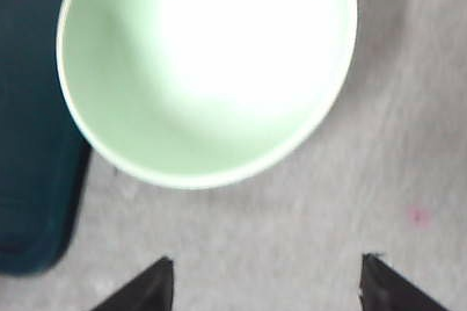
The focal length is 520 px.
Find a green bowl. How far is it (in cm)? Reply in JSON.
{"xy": [205, 33], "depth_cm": 28.8}
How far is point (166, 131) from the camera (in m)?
0.27
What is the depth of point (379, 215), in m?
0.25
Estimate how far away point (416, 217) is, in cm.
24.6
